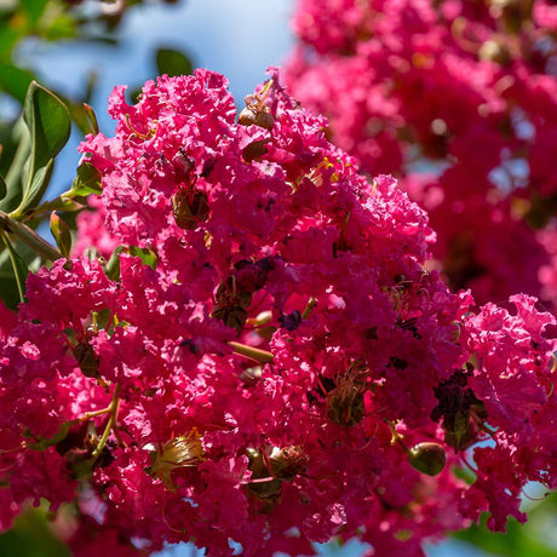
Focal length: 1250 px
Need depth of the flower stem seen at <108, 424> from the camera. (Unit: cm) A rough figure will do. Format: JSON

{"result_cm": 29}

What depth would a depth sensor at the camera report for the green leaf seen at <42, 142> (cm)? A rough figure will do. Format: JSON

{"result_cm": 33}

